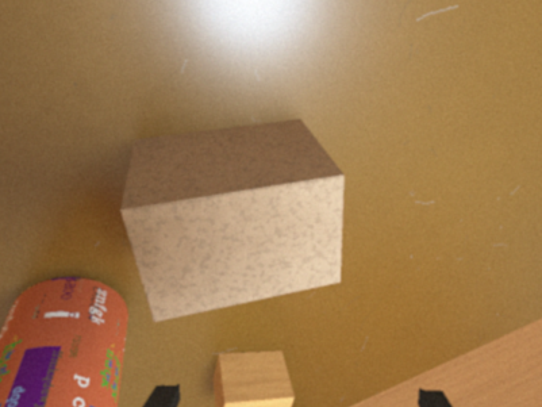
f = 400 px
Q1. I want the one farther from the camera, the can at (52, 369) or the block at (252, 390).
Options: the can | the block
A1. the block

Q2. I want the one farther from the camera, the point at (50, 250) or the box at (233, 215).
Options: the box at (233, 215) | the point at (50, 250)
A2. the point at (50, 250)

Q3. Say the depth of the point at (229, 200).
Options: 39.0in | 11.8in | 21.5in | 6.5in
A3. 6.5in

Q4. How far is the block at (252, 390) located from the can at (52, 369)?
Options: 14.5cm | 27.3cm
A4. 14.5cm

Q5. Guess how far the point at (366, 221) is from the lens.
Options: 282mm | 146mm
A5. 282mm

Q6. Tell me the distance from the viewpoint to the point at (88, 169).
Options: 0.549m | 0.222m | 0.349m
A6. 0.222m

